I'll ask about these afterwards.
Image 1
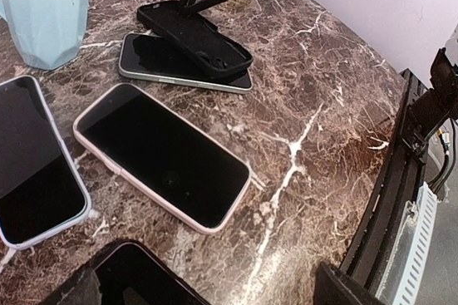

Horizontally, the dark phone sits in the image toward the left.
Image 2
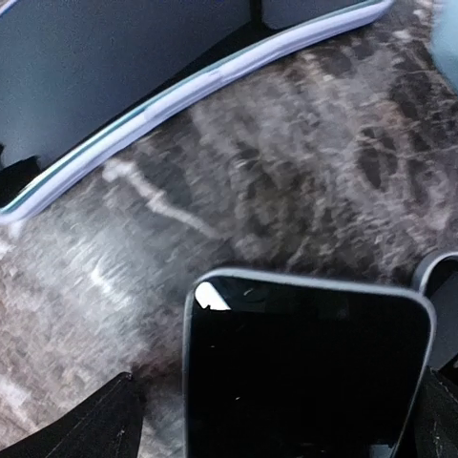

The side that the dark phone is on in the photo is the right.
